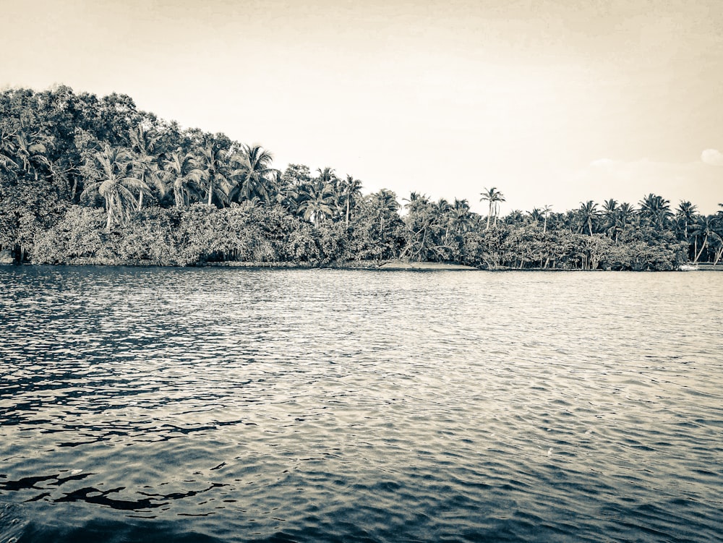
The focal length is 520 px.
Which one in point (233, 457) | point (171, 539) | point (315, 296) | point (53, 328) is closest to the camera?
point (171, 539)

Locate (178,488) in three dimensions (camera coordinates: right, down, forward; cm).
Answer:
(-342, 406, 977)

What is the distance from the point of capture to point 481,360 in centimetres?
2217

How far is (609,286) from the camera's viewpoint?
252 ft

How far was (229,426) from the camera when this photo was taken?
13219 millimetres

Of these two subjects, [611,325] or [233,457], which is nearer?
[233,457]

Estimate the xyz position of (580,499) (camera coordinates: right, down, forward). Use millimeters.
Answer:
(4001, 4180, 9547)

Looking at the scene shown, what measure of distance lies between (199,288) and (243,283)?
941cm

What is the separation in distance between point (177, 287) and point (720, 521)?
51.2 meters

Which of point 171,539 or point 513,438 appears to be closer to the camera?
point 171,539

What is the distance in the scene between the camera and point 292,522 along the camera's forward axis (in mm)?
8570

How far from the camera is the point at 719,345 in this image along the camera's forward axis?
27.1 m

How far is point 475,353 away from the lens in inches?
939

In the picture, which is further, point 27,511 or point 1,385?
point 1,385

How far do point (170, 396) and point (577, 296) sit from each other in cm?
5243

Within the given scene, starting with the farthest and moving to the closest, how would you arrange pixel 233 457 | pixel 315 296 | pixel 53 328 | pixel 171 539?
pixel 315 296 > pixel 53 328 > pixel 233 457 > pixel 171 539

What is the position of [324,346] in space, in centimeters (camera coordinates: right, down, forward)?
(-173, 356, 2470)

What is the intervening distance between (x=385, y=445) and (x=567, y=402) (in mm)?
6883

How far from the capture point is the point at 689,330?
32406mm

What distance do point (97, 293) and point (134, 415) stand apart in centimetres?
3517

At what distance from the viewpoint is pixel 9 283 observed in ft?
171

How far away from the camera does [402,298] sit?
50750mm

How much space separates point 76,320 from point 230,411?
20.1 meters
